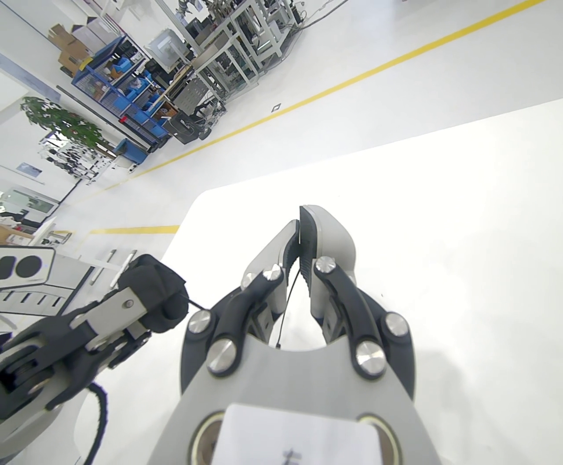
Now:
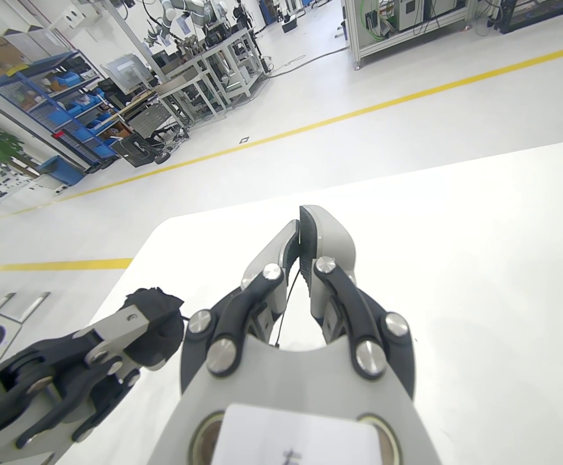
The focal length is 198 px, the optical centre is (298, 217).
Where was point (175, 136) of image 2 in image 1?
[214, 110]
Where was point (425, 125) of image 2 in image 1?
[489, 65]
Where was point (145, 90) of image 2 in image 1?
[184, 66]
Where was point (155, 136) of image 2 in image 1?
[197, 112]
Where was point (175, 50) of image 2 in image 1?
[207, 14]
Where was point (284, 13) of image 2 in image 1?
out of view
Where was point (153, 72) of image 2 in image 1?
[188, 45]
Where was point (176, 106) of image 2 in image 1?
[212, 79]
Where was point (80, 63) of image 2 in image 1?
[128, 47]
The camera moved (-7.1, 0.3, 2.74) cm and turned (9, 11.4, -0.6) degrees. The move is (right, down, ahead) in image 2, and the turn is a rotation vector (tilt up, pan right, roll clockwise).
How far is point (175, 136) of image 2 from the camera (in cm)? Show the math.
In image 1: (214, 110)
Lens distortion: small
With the camera's turn undone = (214, 110) rotated by (-9, -11.4, 0.6) degrees = (172, 137)
Parallax in x = 172 − 175 = -3 px, too small to triangulate
Depth by eye ≈ 335.3 cm
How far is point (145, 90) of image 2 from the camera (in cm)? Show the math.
In image 1: (184, 66)
Lens distortion: small
With the camera's turn undone = (184, 66) rotated by (-9, -11.4, 0.6) degrees = (142, 92)
Parallax in x = 142 − 145 = -3 px, too small to triangulate
Depth by eye ≈ 318.2 cm
